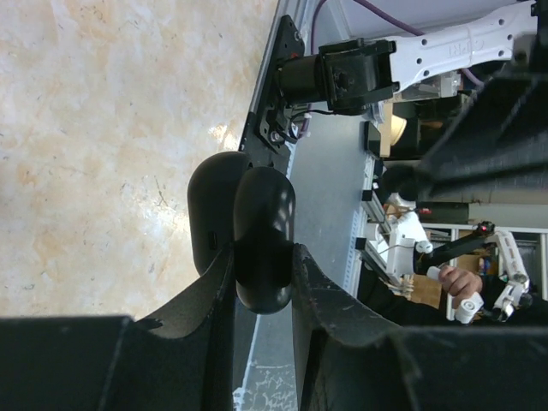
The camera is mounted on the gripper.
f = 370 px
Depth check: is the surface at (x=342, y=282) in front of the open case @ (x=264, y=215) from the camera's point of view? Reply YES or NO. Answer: NO
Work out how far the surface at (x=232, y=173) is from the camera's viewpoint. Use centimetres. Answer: about 14.2 cm
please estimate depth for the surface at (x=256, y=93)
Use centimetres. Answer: about 47.9 cm
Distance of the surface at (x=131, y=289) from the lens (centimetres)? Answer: about 31.0 cm
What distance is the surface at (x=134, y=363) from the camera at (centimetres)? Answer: about 4.0 cm
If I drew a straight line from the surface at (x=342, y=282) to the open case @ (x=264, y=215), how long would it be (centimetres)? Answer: about 71.6 cm
